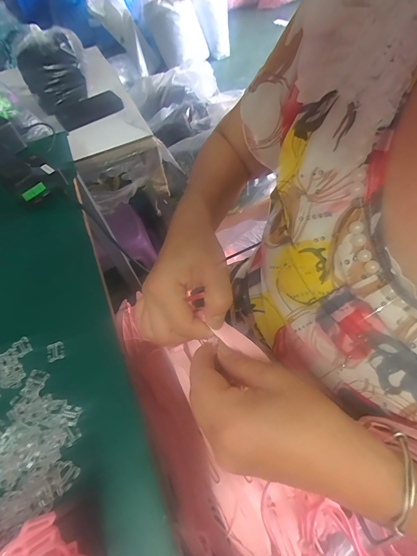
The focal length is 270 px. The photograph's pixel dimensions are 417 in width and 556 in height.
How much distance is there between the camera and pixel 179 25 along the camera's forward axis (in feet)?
6.383

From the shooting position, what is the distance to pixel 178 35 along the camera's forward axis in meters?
1.955

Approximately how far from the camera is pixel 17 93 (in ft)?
2.755

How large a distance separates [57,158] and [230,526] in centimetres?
62.7

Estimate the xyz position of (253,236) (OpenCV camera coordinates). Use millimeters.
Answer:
(109, -99, 653)

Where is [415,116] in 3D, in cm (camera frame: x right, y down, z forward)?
(12.0, -9.4, 15.9)

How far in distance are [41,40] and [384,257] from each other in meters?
0.824

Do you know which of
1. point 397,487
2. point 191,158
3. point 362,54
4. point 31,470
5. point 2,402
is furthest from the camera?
point 191,158

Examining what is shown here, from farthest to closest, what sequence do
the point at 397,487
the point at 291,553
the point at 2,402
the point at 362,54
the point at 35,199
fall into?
the point at 35,199
the point at 291,553
the point at 2,402
the point at 362,54
the point at 397,487

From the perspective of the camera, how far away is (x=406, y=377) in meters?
0.211

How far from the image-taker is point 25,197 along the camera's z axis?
0.400 meters

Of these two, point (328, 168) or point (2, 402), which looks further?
point (2, 402)

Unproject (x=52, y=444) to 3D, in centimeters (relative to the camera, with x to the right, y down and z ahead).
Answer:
(-14.0, 14.9, 24.5)

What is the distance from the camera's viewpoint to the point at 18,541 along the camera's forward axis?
0.161m

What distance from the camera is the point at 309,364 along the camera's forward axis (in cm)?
29.5

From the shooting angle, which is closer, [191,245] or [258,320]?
[191,245]

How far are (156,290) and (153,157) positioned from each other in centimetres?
56.2

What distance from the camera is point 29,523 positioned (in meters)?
0.165

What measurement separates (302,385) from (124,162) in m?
0.637

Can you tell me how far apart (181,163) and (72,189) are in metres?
0.531

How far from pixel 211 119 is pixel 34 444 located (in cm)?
93.0

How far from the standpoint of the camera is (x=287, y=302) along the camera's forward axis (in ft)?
0.942

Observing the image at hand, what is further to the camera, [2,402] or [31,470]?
[2,402]
